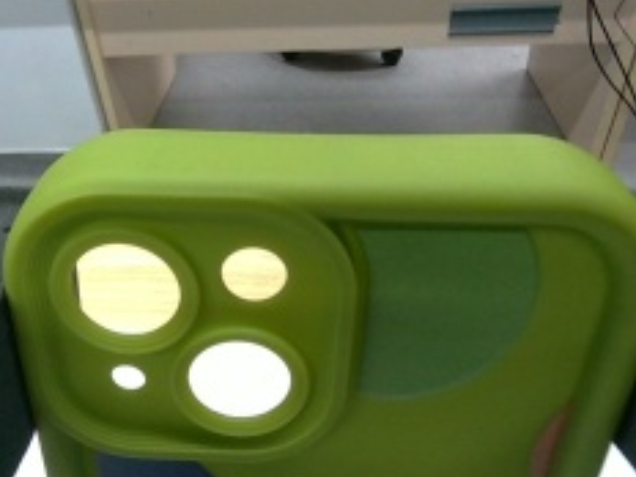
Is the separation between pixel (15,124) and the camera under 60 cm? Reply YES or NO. NO
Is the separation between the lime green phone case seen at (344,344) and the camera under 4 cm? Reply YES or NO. NO
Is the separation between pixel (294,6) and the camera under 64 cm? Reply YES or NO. NO
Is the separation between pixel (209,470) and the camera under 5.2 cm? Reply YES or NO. NO
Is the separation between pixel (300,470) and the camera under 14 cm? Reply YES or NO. YES
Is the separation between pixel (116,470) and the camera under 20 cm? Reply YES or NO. YES
